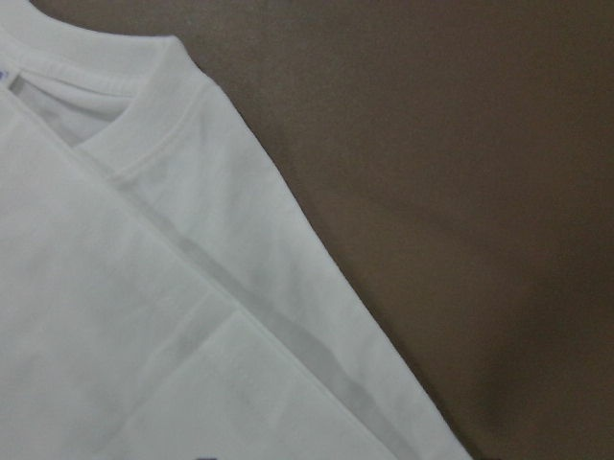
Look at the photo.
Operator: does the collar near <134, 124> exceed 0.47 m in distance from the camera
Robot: no
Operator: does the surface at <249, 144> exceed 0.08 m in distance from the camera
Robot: yes
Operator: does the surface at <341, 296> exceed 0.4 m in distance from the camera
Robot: no
